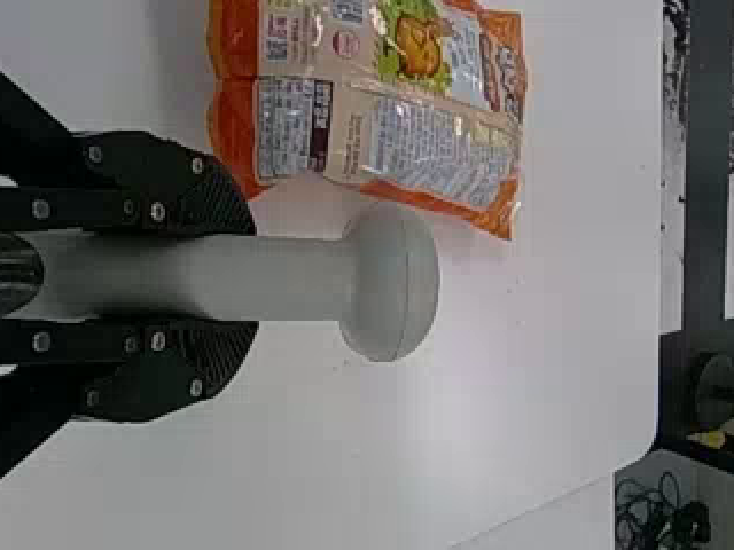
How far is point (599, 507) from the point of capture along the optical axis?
0.554 metres

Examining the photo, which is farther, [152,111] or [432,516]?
[432,516]

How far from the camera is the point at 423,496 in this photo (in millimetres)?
392

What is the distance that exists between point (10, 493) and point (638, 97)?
0.585 meters

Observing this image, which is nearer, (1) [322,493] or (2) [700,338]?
(1) [322,493]

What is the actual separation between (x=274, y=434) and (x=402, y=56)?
0.247m

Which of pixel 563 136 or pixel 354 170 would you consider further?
pixel 563 136

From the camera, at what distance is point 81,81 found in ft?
0.884

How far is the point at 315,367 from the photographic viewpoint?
0.342m

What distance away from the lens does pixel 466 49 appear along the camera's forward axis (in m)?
0.307

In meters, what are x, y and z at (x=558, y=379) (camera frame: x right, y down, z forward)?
(0.180, 0.098, 0.454)

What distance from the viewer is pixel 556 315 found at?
447 mm

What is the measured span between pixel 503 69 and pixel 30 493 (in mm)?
376

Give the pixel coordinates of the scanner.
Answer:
(391, 280)

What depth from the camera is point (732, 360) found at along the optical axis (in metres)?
2.038

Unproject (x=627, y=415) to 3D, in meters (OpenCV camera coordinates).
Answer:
(0.279, 0.152, 0.509)

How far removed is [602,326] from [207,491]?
379mm

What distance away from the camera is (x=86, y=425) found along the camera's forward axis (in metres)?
0.280
